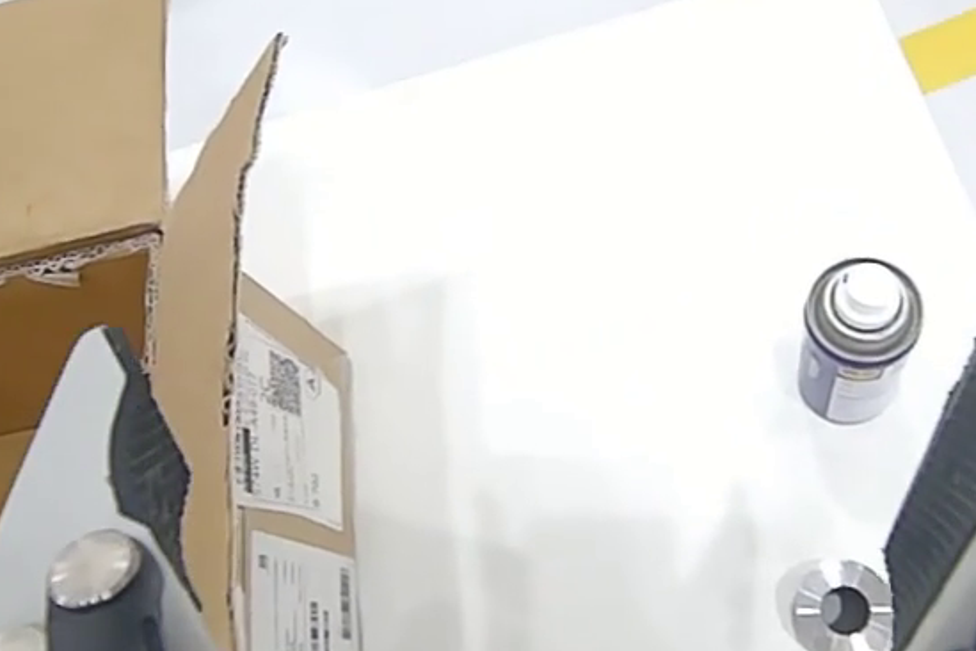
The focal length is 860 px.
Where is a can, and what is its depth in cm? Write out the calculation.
Pixel: (857, 344)
Opposite edges: (804, 337), (914, 345)
Span in the image = √((914 − 804)² + (345 − 337)²) = 110 px
Real span ≈ 4.1 cm
Depth = focal length × real span ÷ span in the image = 860 × 4.1 ÷ 110 = 32.1 cm
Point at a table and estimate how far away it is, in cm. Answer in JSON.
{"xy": [623, 139], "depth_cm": 48.5}
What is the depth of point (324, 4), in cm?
142.5
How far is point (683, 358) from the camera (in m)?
0.428
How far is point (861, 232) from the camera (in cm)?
43.5
